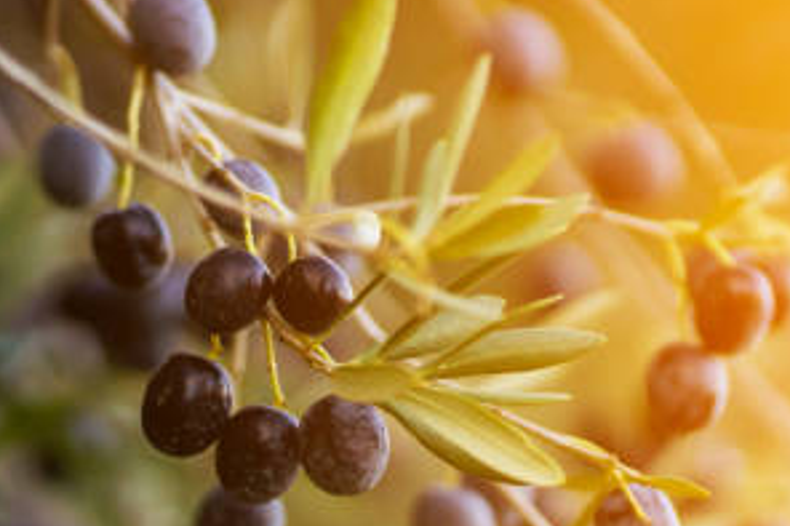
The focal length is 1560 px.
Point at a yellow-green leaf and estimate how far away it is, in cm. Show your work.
Pixel: (473, 436)
Edge pixels: (390, 399), (561, 481)
Size in pixels = sqrt((561 - 390)**2 + (481 - 399)**2) = 190 px
Physical size ~ 2.7 cm
Distance from the camera = focal length * physical size / size in pixels = 1560 * 2.7 / 190 = 22.2 cm
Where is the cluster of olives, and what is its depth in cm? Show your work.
Pixel: (257, 463)
Edge pixels: (142, 412), (364, 492)
Size in pixels = sqrt((364 - 142)**2 + (492 - 412)**2) = 236 px
Physical size ~ 3.5 cm
Distance from the camera = focal length * physical size / size in pixels = 1560 * 3.5 / 236 = 23.1 cm
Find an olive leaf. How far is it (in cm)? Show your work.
Pixel: (449, 150)
Edge pixels: (415, 236), (489, 54)
Size in pixels = sqrt((489 - 415)**2 + (236 - 54)**2) = 196 px
Physical size ~ 2.6 cm
Distance from the camera = focal length * physical size / size in pixels = 1560 * 2.6 / 196 = 20.7 cm
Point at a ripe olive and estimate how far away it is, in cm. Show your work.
Pixel: (260, 455)
Edge pixels: (244, 500), (270, 407)
Size in pixels = sqrt((270 - 244)**2 + (500 - 407)**2) = 97 px
Physical size ~ 1.4 cm
Distance from the camera = focal length * physical size / size in pixels = 1560 * 1.4 / 97 = 22.5 cm
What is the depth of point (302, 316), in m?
0.217
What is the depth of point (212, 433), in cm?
23.2
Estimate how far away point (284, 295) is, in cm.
21.7
